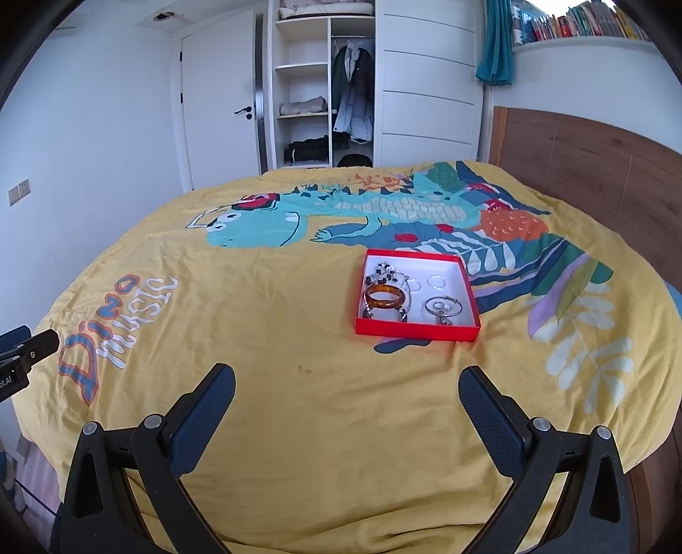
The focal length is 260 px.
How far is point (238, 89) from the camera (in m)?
1.525
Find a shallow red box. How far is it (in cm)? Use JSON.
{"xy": [415, 331], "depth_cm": 39.9}
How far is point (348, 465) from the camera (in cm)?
25.1
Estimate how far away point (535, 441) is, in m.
0.056
